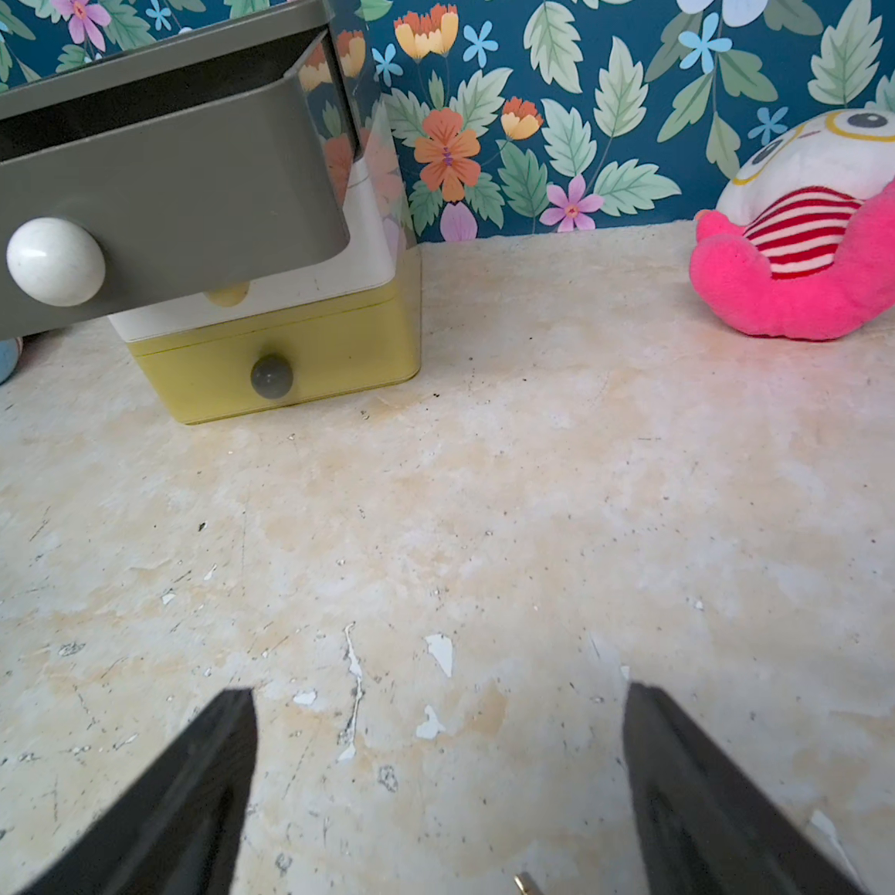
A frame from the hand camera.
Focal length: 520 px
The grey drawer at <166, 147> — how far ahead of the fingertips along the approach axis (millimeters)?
about 134 millimeters
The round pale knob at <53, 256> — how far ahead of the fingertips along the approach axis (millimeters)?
about 122 millimeters
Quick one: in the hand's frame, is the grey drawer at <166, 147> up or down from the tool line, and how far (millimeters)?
up: 87 millimeters
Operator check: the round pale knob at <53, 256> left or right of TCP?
left
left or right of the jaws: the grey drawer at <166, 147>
left
